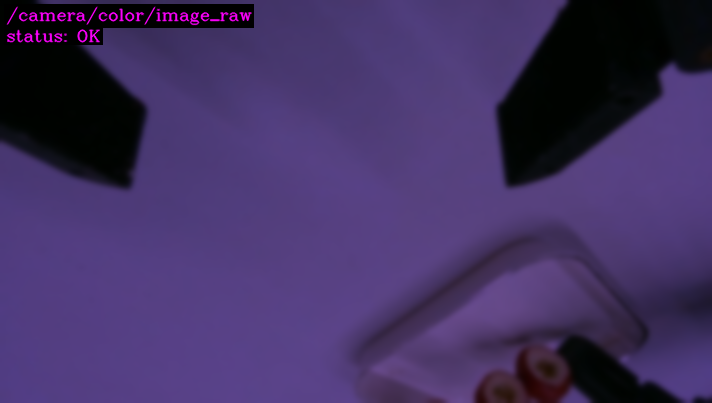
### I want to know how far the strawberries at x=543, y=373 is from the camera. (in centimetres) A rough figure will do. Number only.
21

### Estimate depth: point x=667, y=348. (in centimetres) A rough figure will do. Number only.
28

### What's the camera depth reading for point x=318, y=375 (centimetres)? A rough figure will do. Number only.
23

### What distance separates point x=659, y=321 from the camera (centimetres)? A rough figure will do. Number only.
26

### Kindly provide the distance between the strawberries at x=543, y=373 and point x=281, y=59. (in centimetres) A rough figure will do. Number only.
22

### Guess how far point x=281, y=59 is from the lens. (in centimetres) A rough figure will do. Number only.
12

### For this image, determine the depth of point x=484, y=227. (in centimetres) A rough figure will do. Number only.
18

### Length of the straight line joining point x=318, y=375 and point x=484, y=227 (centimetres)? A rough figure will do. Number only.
14

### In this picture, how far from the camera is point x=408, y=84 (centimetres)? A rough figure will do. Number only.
13

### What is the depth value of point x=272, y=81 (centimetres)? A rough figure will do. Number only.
12

